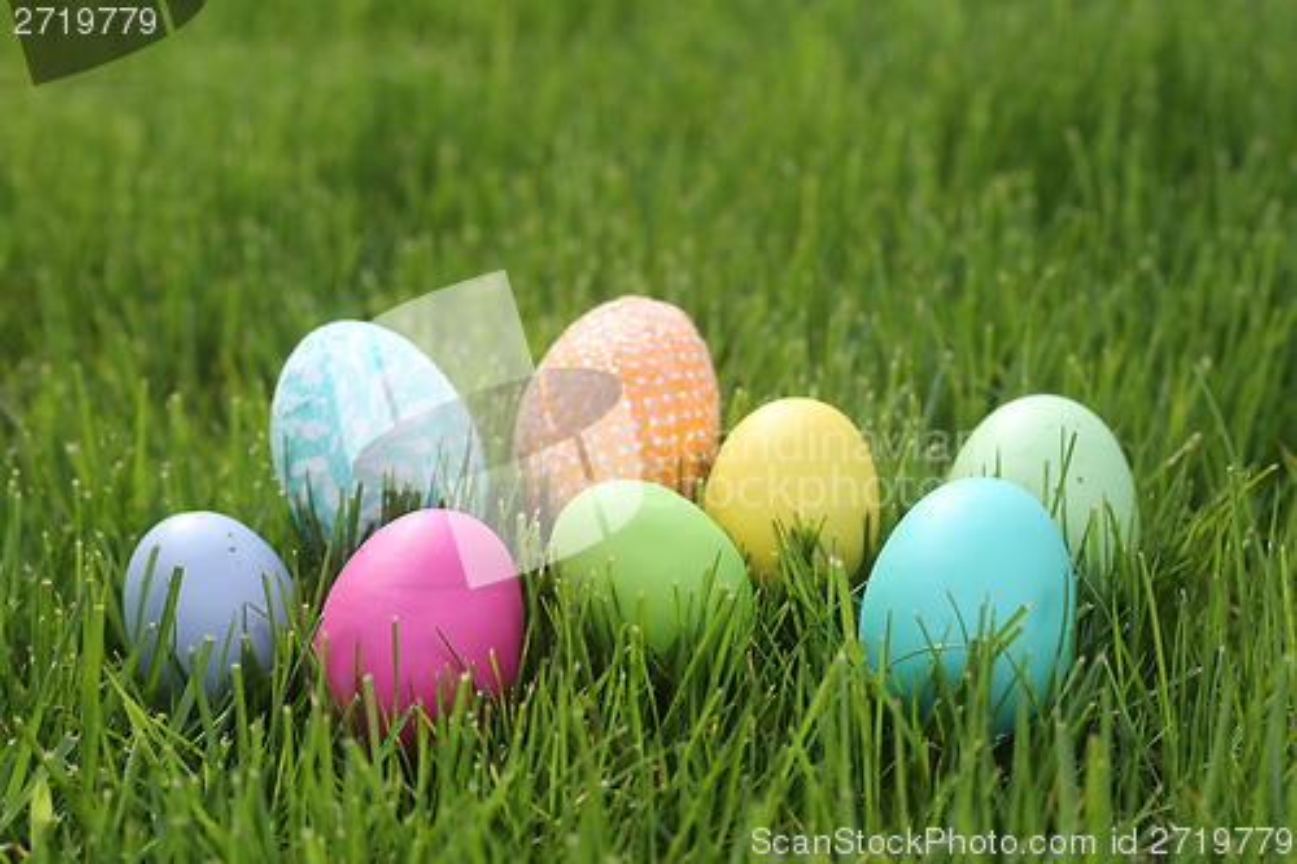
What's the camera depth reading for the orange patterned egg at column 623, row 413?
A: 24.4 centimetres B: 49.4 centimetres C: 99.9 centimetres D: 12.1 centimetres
B
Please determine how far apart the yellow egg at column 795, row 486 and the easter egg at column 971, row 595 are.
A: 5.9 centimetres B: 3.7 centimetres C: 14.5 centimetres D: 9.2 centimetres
A
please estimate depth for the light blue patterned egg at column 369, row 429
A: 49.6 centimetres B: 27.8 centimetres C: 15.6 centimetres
A
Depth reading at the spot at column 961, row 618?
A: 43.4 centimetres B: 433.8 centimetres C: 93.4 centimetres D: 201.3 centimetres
A
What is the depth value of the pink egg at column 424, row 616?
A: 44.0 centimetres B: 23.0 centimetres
A
